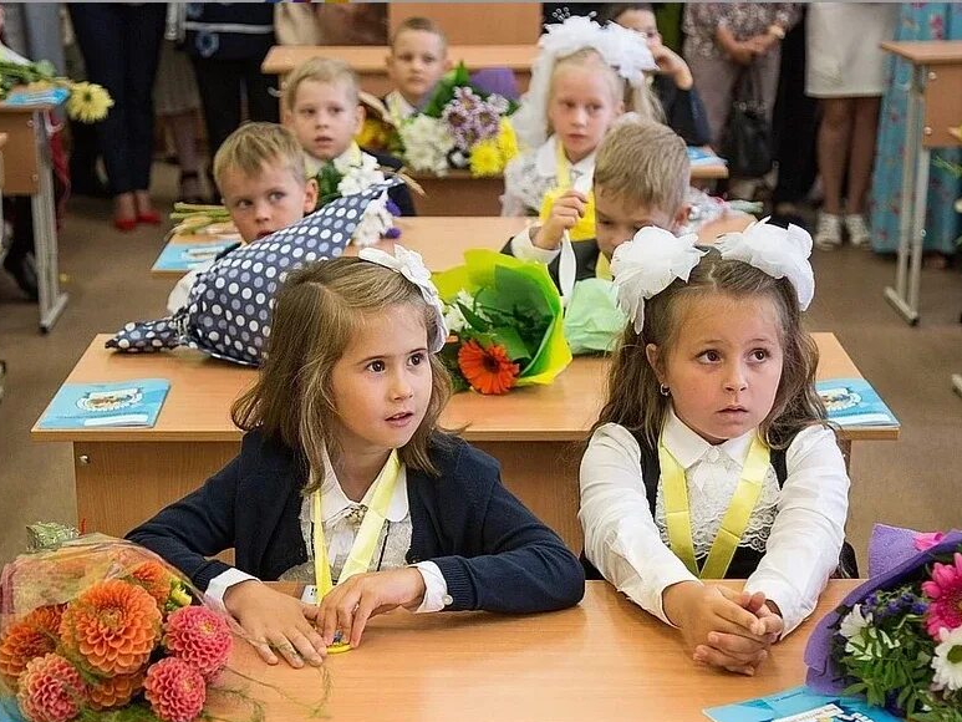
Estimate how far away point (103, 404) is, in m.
2.596
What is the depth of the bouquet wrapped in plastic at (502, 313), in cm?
266.6
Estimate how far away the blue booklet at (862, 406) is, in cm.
253.9
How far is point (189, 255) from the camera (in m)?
3.592
